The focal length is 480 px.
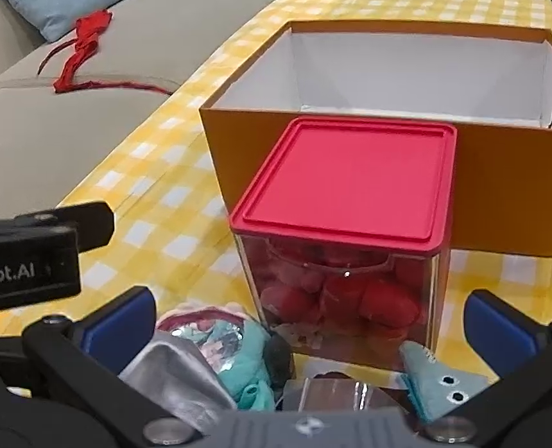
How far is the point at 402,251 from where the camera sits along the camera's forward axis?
0.745ft

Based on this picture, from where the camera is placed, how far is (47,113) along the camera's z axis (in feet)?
2.367

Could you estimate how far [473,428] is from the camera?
0.205 feet

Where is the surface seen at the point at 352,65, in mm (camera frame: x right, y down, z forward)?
(84, -176, 513)

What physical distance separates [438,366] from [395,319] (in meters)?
0.038

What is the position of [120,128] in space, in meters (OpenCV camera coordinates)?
(-0.226, -0.134, 0.658)

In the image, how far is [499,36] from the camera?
42.5 centimetres

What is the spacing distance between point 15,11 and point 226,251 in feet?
3.573

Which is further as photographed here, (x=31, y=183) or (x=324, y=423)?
(x=31, y=183)

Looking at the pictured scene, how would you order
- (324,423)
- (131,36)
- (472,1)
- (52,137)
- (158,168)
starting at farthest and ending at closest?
(131,36) → (472,1) → (52,137) → (158,168) → (324,423)

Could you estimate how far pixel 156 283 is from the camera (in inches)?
15.64

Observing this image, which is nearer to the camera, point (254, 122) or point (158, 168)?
point (254, 122)

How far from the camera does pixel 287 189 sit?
0.280m

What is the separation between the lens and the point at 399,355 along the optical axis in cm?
28.9

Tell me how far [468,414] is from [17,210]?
578 mm

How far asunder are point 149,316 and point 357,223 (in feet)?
0.455

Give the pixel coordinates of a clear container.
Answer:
(345, 292)

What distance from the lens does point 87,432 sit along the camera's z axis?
6.2cm
